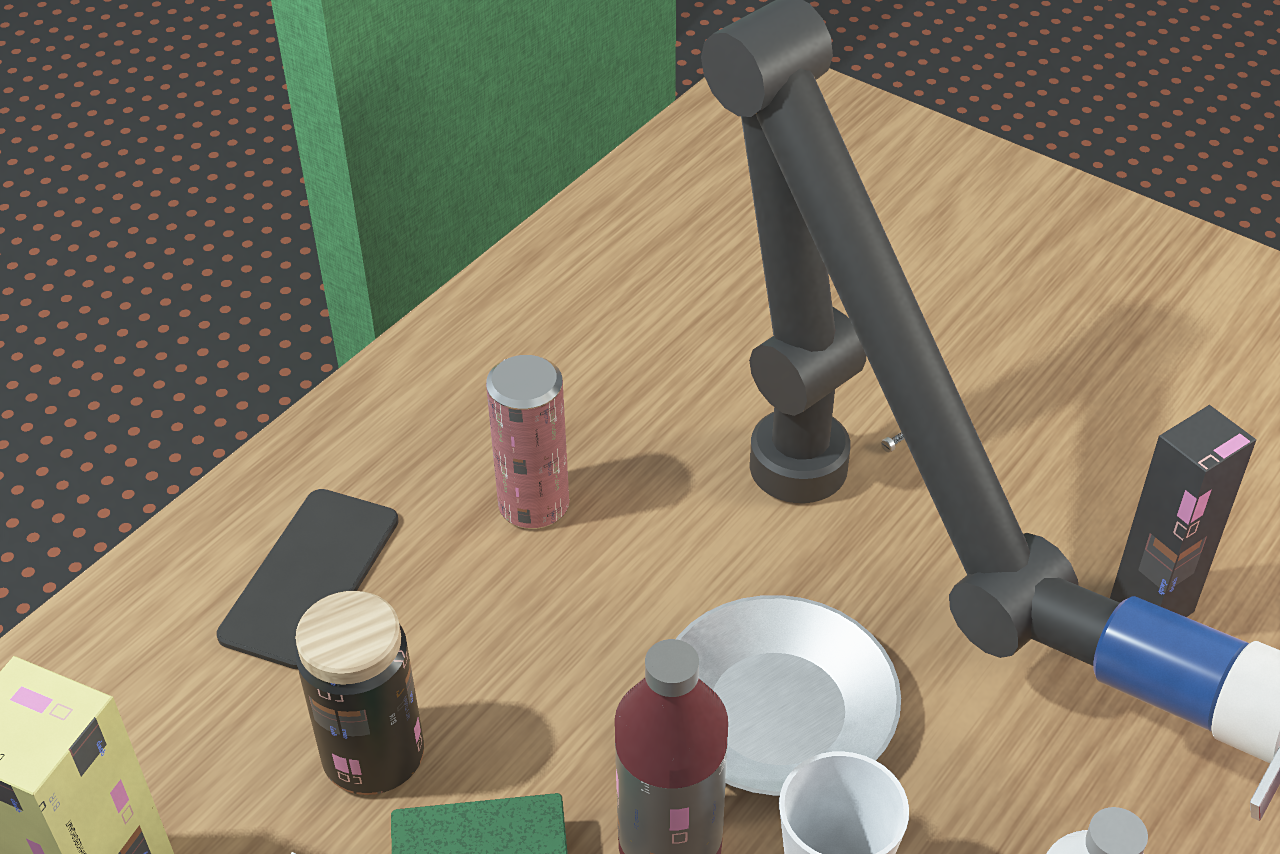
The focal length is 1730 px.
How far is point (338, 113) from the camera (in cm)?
213.1
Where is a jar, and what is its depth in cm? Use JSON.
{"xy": [360, 692], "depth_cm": 103.2}
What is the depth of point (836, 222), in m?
1.080
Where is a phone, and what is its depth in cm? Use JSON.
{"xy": [306, 572], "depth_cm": 123.6}
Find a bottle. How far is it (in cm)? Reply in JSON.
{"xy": [671, 758], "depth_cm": 97.0}
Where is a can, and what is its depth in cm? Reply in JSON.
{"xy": [528, 440], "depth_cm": 120.1}
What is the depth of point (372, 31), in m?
2.113
